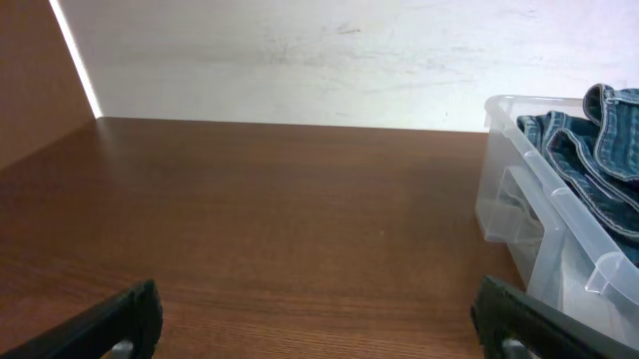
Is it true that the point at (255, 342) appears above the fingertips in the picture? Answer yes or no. no
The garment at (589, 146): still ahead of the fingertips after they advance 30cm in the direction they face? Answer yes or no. no
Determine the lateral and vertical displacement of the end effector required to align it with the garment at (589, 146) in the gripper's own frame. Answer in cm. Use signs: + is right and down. +24.0, +2.6
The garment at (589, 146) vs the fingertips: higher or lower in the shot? higher
